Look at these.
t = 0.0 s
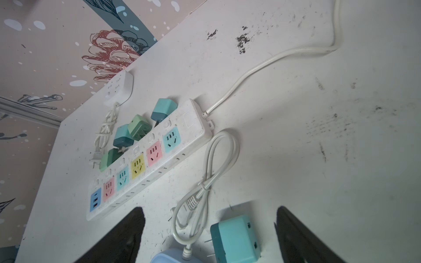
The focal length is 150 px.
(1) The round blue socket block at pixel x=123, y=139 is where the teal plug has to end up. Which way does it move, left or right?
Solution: left
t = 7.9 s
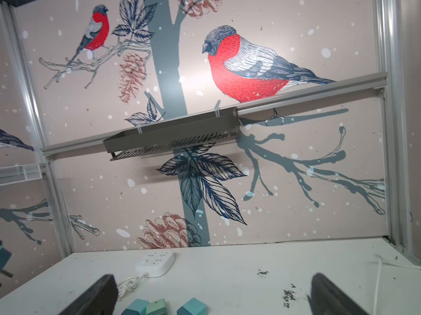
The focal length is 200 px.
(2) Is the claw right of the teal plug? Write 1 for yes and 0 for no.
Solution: 1
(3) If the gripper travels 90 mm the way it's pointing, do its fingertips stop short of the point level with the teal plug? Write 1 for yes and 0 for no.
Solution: 1
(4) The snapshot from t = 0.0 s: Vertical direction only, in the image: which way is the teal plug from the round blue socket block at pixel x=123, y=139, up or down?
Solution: down
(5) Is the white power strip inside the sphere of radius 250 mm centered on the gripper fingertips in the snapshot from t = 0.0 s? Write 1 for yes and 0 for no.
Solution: 1
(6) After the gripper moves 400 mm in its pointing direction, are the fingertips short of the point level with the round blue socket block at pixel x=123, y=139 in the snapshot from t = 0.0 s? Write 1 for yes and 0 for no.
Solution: 0
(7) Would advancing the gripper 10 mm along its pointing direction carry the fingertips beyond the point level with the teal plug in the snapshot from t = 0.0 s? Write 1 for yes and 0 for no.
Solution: 0
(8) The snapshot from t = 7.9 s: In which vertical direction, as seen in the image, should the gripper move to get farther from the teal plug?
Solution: up
